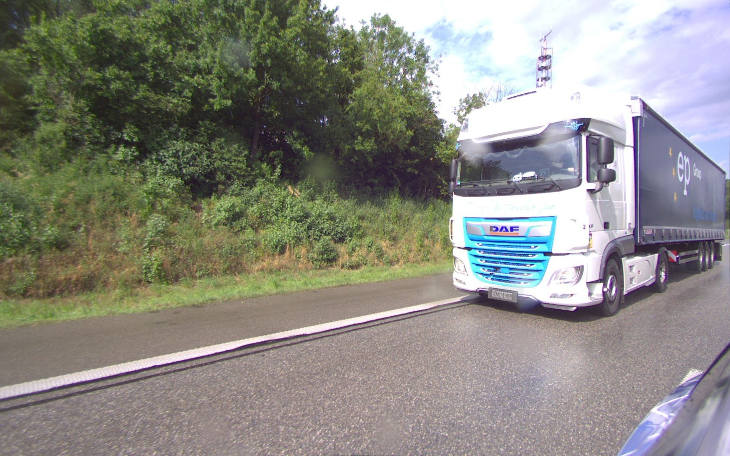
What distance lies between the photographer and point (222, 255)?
35.7 ft

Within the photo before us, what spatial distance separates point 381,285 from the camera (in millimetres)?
9336

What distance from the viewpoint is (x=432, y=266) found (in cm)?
1358

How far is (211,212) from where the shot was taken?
12.9 meters

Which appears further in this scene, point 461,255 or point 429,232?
point 429,232

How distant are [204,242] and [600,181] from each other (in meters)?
9.69

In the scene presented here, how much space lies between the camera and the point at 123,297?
8.75 m

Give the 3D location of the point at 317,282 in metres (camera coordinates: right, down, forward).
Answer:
(-1.14, 1.50, 10.10)

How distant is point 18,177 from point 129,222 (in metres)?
3.19

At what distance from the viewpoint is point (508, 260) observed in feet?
21.8

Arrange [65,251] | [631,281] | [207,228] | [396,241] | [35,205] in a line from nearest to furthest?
[631,281]
[65,251]
[35,205]
[207,228]
[396,241]

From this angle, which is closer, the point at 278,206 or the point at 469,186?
the point at 469,186

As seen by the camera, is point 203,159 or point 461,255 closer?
point 461,255

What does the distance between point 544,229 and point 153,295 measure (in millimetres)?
8656

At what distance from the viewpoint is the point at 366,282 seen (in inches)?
413

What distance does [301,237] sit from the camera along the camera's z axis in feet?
43.8

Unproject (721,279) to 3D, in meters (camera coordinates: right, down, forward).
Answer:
(10.34, 1.54, 10.81)

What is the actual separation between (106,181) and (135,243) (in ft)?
8.55

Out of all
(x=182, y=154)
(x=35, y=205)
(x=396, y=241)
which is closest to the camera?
(x=35, y=205)

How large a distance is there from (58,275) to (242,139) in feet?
32.1

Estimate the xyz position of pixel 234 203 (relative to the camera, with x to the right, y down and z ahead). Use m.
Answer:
(-4.30, -0.66, 12.97)

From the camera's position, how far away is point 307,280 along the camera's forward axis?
9.89 metres

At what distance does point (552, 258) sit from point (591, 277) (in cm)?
64
